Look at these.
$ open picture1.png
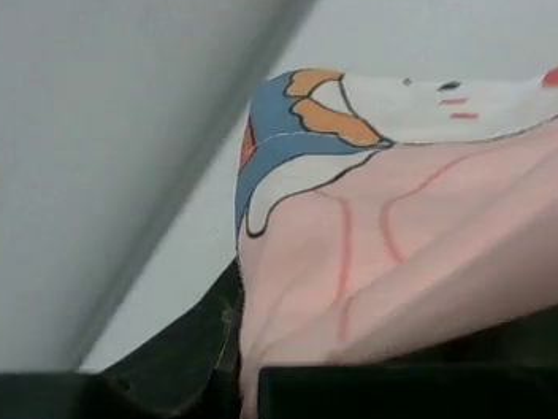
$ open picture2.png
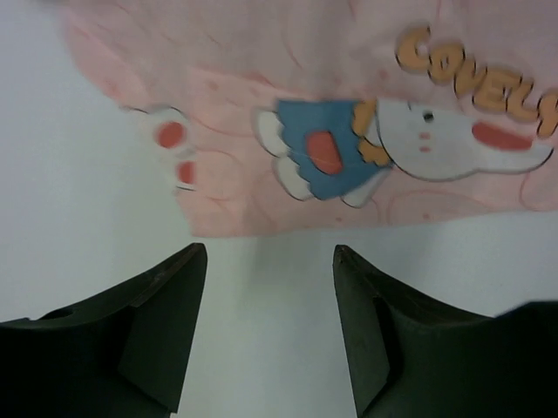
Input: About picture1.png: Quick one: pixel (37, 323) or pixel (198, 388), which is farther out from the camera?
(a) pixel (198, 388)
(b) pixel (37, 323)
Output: b
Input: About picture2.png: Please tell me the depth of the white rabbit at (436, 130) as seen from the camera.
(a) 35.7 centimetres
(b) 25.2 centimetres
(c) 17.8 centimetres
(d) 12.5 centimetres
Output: c
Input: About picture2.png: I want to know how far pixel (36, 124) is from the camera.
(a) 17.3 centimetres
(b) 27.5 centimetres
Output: b
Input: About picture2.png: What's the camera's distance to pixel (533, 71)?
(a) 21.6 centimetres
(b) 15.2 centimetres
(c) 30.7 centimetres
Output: b
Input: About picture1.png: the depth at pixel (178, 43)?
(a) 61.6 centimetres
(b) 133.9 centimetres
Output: a
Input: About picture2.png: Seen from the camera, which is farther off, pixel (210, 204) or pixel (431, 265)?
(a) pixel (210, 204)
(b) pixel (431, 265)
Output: a
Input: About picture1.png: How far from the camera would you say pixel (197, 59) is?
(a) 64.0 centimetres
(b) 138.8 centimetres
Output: a
